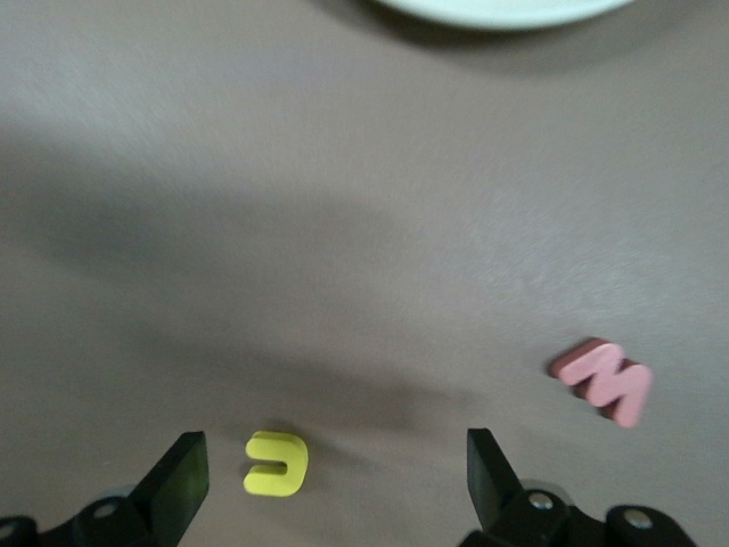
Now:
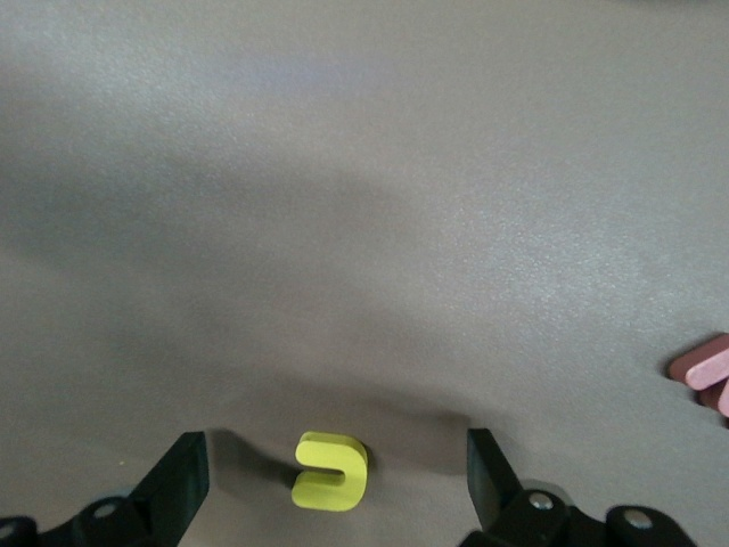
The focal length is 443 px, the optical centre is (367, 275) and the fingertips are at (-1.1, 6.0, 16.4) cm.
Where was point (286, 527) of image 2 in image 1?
[240, 510]
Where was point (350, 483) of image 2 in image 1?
[292, 473]
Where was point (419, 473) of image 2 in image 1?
[353, 460]
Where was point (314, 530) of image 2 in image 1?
[265, 513]
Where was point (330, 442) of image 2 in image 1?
[276, 439]
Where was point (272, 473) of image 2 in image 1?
[229, 466]
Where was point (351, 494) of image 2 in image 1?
[292, 481]
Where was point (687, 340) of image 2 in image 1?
[563, 345]
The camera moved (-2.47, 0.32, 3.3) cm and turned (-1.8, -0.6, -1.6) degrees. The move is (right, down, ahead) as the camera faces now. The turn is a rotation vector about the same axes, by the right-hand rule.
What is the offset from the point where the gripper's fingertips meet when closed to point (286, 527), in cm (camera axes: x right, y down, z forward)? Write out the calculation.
In image 1: (240, 510)
Lens distortion: small
With the camera's turn undone = (240, 510) rotated by (1.8, 0.6, 1.6) degrees = (241, 488)
Shift in x = 241 - 286 = -45 px
Pixels from centre = 241 - 367 = -126 px
Depth = (focal length · move right - pixels from centre · move ahead) / shift = (443 · (-2.47) - (-126) · 3.3) / (-45) = (-1094.21 - (-415.8)) / (-45) = -678.41 / (-45) = 15.1 cm
Right of the camera = (x - centre x) · depth / focal length = (286 - 367) · 15.1 / 443 = -2.8 cm
Down from the camera = (y - centre y) · depth / focal length = (527 - 275) · 15.1 / 443 = 8.6 cm
Offset = (right, down, depth) - fingertips = (-2.8, 8.6, 15.1) - (-1.1, 6.0, 16.4) = (-1.7, 2.6, -1.3) cm
Would the fingertips close on that exact spot? no
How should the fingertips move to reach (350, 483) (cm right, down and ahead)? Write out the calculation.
In image 1: (292, 473)
Lens distortion: small
With the camera's turn undone = (292, 473) rotated by (1.8, 0.6, 1.6) degrees = (293, 454)
Shift in x = 293 - 350 = -57 px
Pixels from centre = 293 - 367 = -74 px
Depth = (focal length · move right - pixels from centre · move ahead) / shift = (443 · (-2.47) - (-74) · 3.3) / (-57) = (-1094.21 - (-244.2)) / (-57) = -850.01 / (-57) = 14.9 cm
Right of the camera = (x - centre x) · depth / focal length = (350 - 367) · 14.9 / 443 = -0.6 cm
Down from the camera = (y - centre y) · depth / focal length = (483 - 275) · 14.9 / 443 = 7.0 cm
Offset = (right, down, depth) - fingertips = (-0.6, 7.0, 14.9) - (-1.1, 6.0, 16.4) = (0.5, 1.0, -1.5) cm
Would the fingertips close on that exact spot? yes
